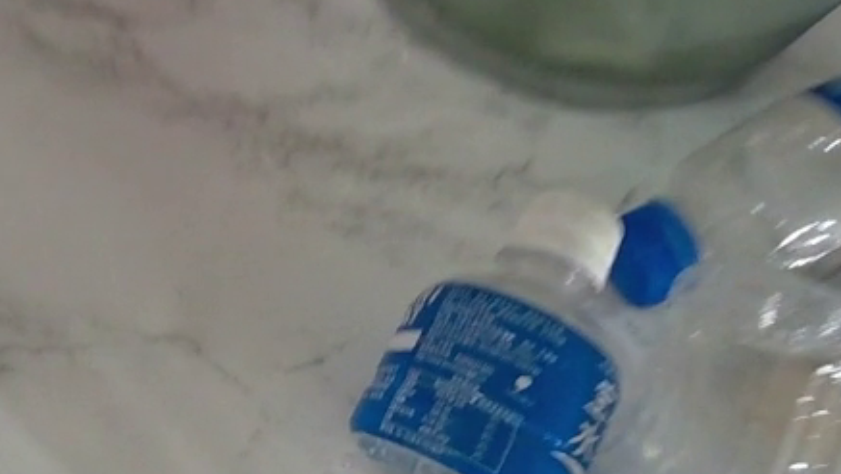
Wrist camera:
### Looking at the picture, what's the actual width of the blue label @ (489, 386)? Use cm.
That'd be about 5.9cm.

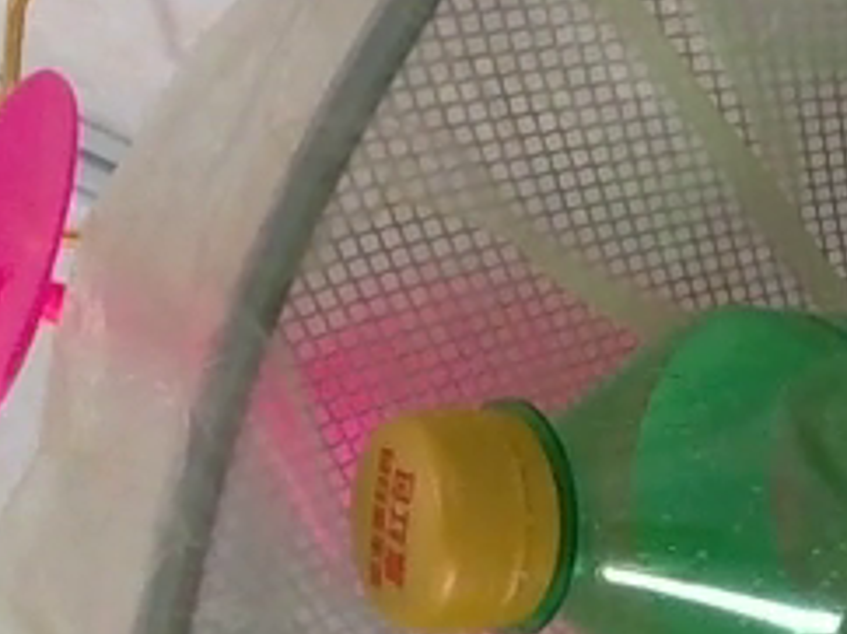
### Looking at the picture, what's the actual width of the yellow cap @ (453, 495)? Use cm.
That'd be about 2.8cm.

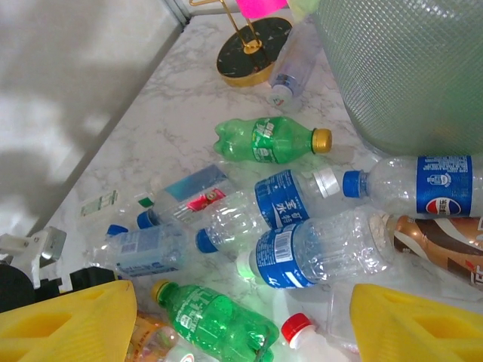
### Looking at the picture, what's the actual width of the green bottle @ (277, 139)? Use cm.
That'd be about 5.9cm.

